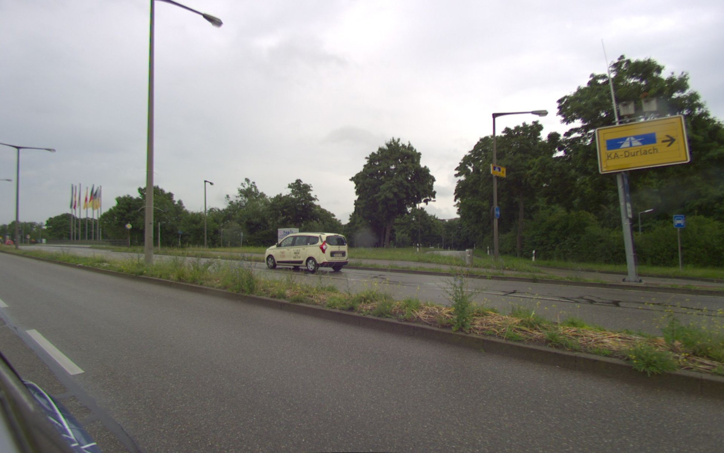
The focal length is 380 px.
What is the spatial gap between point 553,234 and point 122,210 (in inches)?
2368

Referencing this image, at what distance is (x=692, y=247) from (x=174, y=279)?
26.9 m

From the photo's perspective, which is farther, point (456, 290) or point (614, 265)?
point (614, 265)

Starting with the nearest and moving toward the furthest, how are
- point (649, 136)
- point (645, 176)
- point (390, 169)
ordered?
point (649, 136) → point (645, 176) → point (390, 169)

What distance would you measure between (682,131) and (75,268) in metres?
23.8

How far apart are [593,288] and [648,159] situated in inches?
160

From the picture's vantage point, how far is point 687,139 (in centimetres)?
1092

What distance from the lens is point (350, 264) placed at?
574 inches

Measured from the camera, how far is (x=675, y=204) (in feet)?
114

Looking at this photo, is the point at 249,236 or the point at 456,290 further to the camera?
the point at 249,236

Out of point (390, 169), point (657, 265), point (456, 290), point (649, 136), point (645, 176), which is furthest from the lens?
point (390, 169)

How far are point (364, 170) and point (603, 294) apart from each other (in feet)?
136

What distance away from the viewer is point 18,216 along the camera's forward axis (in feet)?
119

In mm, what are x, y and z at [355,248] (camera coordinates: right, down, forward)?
(-46, 906, 14716)

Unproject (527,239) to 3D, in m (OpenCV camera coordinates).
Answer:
(14.95, 1.25, 32.92)

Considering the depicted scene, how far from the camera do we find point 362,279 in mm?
14079

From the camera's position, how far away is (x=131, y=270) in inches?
518

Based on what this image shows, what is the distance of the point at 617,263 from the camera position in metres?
24.7

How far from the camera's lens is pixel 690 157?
10639mm

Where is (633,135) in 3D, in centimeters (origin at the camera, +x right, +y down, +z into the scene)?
(843, -264, 1145)

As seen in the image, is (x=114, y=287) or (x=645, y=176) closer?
(x=114, y=287)

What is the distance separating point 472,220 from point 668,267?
43313 mm

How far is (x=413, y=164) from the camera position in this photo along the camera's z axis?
1796 inches
